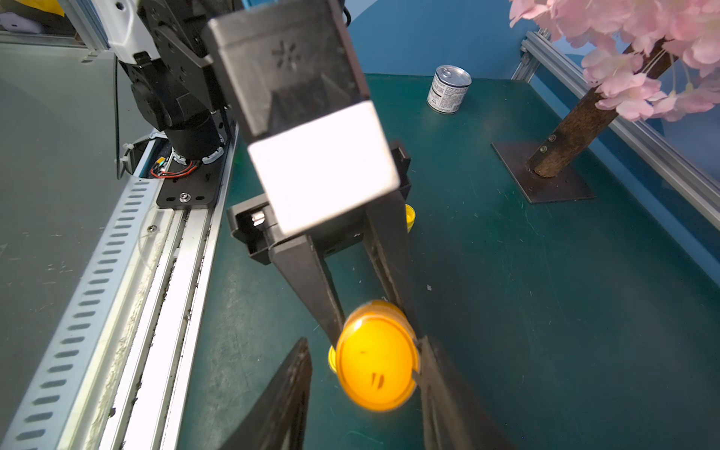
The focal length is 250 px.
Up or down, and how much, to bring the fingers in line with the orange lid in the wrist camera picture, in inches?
0.4 inches down
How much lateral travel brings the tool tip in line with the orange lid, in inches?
0.2 inches to the right
